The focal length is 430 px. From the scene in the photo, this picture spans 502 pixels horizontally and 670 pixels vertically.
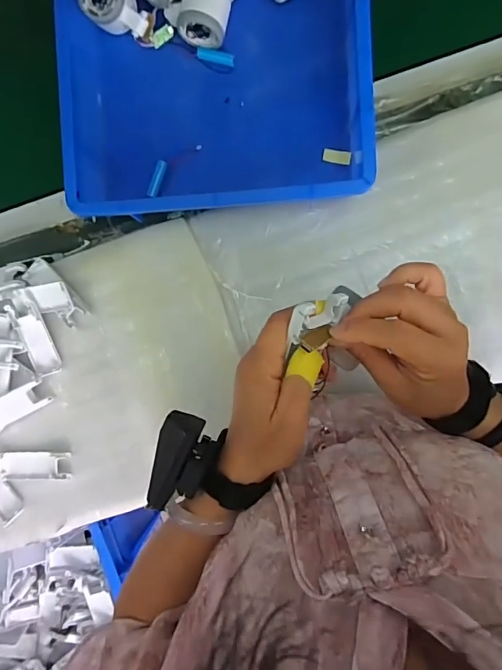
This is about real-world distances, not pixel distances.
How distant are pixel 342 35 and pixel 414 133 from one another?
0.15m

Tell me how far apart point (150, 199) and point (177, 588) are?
0.45m

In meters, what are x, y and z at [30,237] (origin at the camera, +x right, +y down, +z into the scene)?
(-0.302, -0.134, 0.600)

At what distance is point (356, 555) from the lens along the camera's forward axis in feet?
0.85

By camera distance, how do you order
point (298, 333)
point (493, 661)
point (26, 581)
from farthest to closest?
point (26, 581), point (298, 333), point (493, 661)

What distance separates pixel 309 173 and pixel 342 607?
48.7 cm

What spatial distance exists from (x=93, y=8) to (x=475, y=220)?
1.760 ft

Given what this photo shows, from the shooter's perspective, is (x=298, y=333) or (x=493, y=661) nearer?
(x=493, y=661)

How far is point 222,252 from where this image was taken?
1.894ft

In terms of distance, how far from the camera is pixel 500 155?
1.729 ft

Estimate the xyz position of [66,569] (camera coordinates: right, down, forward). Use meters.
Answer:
(-0.302, 0.385, 0.704)

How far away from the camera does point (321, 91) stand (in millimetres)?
564

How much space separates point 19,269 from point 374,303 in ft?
1.68

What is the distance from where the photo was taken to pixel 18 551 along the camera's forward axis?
2.334 feet

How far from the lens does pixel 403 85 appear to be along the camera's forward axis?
21.50 inches

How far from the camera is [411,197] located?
545 mm

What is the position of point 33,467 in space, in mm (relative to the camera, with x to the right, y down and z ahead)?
(-300, 182, 596)

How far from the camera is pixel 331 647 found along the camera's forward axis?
0.21 meters

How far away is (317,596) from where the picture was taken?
0.23 meters

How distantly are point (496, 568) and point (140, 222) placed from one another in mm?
518

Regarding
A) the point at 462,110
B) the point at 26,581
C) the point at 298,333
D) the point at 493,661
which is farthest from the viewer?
the point at 26,581

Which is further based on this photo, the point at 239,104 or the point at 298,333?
the point at 239,104

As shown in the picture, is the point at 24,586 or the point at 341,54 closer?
the point at 341,54
